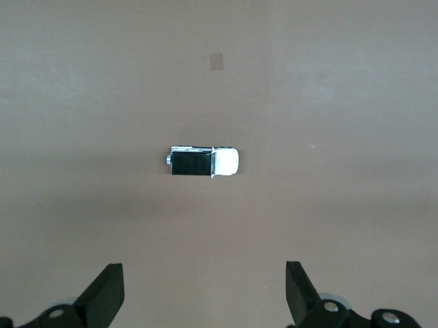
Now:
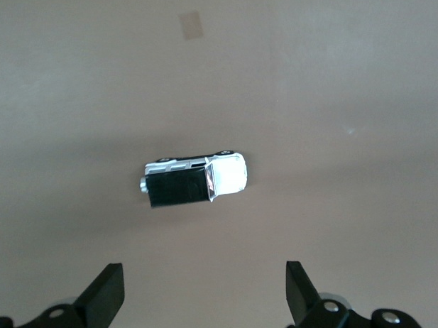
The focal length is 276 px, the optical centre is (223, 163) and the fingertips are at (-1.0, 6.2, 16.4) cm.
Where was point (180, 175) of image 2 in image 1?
[195, 155]
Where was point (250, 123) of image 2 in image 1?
[245, 130]
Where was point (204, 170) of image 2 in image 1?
[210, 155]
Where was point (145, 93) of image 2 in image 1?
[179, 100]
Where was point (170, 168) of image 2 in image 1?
[188, 150]
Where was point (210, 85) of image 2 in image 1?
[222, 101]
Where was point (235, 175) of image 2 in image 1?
[230, 162]
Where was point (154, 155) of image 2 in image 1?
[177, 142]
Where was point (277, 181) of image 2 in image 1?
[258, 173]
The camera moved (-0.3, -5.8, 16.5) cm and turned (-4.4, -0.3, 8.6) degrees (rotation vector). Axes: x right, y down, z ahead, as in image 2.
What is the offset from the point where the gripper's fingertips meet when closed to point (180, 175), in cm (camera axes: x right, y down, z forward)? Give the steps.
Same point in image 1: (195, 155)
Lens distortion: small
With the camera's turn undone = (195, 155) rotated by (4.4, 0.3, -8.6) degrees = (194, 138)
Shift in y = 138 - 175 = -37 px
Pixels from centre = 138 - 163 = -25 px
Depth = (focal length * move down - pixels from centre * move ahead) / shift = (276 * (-5.8) - (-25) * 16.5) / (-37) = (-1600.8 - (-412.5)) / (-37) = -1188.3 / (-37) = 32.1 cm
Right of the camera = (x - centre x) * depth / focal length = (180 - 223) * 32.1 / 276 = -5.0 cm
Down from the camera = (y - centre y) * depth / focal length = (175 - 163) * 32.1 / 276 = 1.4 cm
Offset = (right, down, depth) - fingertips = (-5.0, 1.4, 32.1) - (-1.0, 6.2, 16.4) = (-4.0, -4.8, 15.7) cm
Would closing now pinch that exact spot? no
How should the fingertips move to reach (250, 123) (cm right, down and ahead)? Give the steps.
Same point in image 1: (245, 130)
Lens distortion: small
With the camera's turn undone = (245, 130) rotated by (4.4, 0.3, -8.6) degrees = (240, 105)
Shift in y = 105 - 123 = -18 px
Pixels from centre = 105 - 163 = -58 px
Depth = (focal length * move down - pixels from centre * move ahead) / shift = (276 * (-5.8) - (-58) * 16.5) / (-18) = (-1600.8 - (-957)) / (-18) = -643.8 / (-18) = 35.8 cm
Right of the camera = (x - centre x) * depth / focal length = (250 - 223) * 35.8 / 276 = 3.5 cm
Down from the camera = (y - centre y) * depth / focal length = (123 - 163) * 35.8 / 276 = -5.2 cm
Offset = (right, down, depth) - fingertips = (3.5, -5.2, 35.8) - (-1.0, 6.2, 16.4) = (4.5, -11.4, 19.4) cm
Would closing now pinch that exact spot? no
